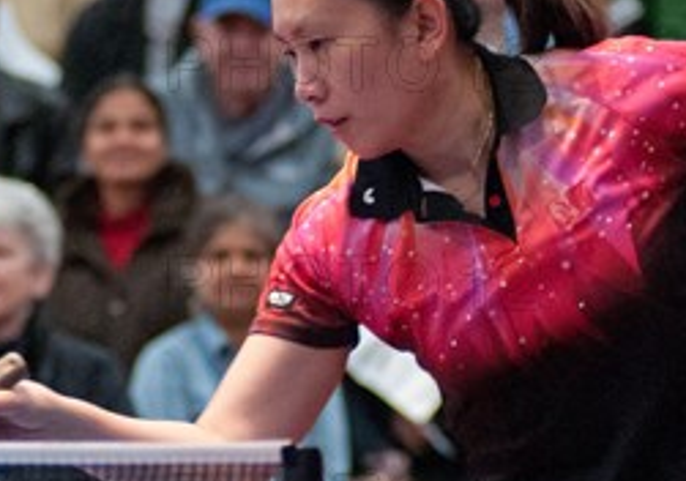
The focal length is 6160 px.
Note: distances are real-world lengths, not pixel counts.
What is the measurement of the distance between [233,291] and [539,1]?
7.47 meters

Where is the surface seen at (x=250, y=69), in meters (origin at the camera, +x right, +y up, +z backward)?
(-0.28, 0.52, -18.61)

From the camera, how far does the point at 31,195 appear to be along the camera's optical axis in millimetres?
16295

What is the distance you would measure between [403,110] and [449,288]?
0.86 ft

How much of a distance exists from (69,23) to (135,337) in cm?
356

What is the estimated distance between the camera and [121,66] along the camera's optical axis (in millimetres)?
19836

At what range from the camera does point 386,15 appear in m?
8.46

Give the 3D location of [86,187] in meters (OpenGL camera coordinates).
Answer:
(-0.75, 0.16, -17.98)

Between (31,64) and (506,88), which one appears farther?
(31,64)

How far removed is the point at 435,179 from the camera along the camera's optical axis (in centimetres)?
875

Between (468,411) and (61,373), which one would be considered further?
(61,373)

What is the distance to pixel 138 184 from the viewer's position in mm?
17870

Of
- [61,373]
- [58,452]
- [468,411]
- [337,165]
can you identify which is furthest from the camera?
[337,165]

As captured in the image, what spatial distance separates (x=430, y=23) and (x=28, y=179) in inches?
412

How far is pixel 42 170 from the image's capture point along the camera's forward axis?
19.1 m

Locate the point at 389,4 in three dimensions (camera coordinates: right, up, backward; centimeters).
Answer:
(6, 32, -847)

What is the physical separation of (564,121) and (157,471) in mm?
1570

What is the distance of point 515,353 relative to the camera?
28.0 feet

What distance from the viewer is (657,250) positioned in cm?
856

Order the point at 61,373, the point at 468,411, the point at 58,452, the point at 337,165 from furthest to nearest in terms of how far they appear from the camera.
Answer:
the point at 337,165 → the point at 61,373 → the point at 468,411 → the point at 58,452

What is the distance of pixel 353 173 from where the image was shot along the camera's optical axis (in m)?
8.84

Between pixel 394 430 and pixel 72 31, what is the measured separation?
3.30 metres

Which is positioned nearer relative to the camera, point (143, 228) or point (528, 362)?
point (528, 362)
